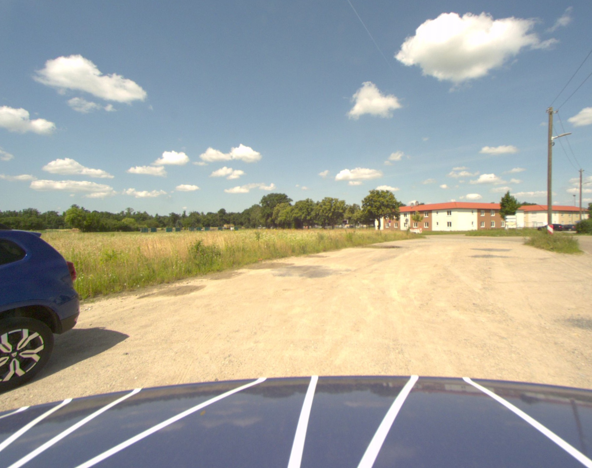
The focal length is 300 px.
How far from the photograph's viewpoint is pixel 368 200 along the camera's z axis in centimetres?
6284

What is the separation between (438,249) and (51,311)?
20.0 m

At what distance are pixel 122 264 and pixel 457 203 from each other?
246ft

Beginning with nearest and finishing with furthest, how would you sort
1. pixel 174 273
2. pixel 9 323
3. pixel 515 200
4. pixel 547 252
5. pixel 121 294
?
pixel 9 323, pixel 121 294, pixel 174 273, pixel 547 252, pixel 515 200

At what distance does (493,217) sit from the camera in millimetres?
71567

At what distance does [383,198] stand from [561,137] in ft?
147

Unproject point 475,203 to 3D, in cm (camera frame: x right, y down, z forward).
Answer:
(4632, -773, 7254)

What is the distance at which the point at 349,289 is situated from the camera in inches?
309

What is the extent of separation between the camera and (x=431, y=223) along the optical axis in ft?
245

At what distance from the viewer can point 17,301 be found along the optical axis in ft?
10.5

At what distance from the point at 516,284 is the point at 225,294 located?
772cm

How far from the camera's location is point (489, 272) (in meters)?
9.68

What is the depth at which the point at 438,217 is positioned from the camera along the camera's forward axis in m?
72.7

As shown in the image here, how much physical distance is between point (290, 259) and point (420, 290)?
8.39 m

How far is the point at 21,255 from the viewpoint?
3.38 metres

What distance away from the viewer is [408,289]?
7.53 metres

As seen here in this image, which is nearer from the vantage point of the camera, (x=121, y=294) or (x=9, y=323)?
(x=9, y=323)

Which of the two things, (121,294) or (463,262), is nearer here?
(121,294)

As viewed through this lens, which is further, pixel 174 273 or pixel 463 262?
pixel 463 262

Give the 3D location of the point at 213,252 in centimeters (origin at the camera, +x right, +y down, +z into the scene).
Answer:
(-338, 74, 1256)

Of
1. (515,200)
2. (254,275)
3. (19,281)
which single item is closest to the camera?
(19,281)

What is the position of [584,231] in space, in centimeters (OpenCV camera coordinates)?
(3982, -34, 3805)

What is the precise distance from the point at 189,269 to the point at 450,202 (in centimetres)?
7645
